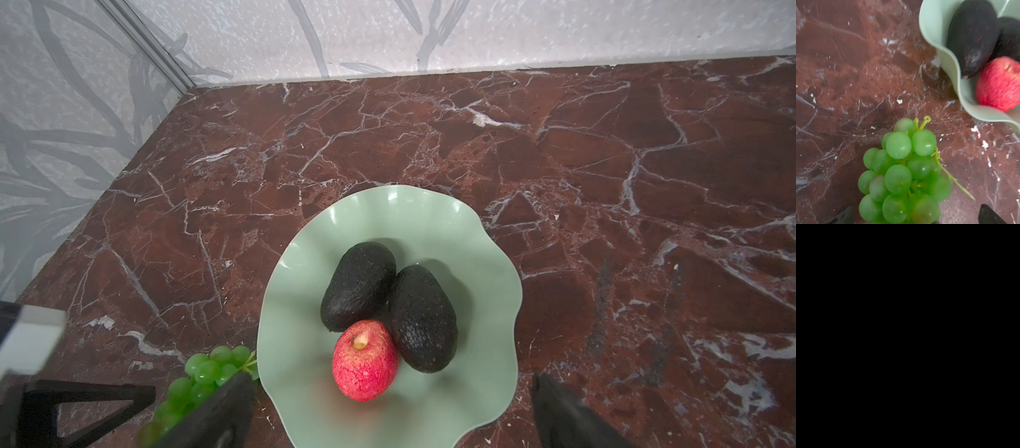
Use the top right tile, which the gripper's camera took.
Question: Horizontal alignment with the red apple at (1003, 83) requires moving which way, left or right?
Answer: right

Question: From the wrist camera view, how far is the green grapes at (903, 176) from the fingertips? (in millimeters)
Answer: 23 millimeters

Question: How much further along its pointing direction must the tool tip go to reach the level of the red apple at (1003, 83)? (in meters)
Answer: 0.101 meters

